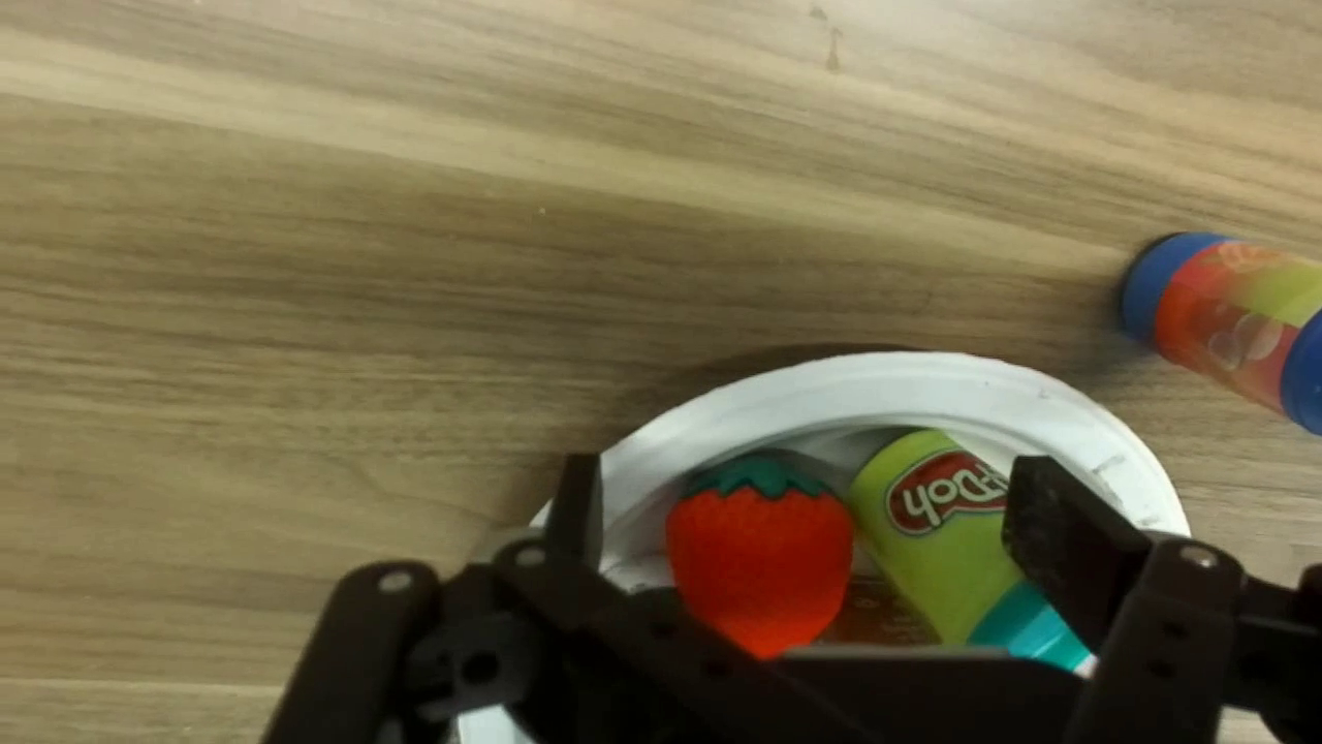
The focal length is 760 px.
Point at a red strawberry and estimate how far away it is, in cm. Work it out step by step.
Location: (761, 553)
Endpoints: (671, 574), (851, 565)
Size in the image = √((851 - 671)² + (574 - 565)²) = 180 px
Physical size ≈ 4.2 cm
Depth = focal length · physical size / size in the image = 760 · 4.2 / 180 = 17.7 cm
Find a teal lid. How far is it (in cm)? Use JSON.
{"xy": [1028, 627], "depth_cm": 14.9}
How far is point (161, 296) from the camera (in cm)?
16.9
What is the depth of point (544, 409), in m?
0.193
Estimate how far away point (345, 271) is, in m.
0.173
